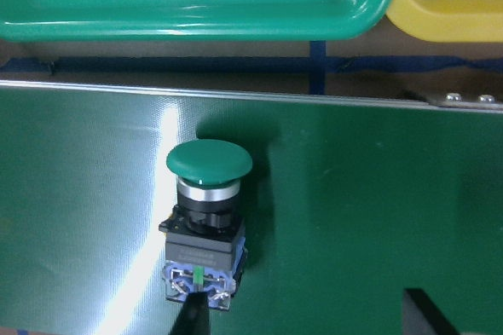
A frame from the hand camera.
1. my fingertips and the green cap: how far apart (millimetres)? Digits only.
73
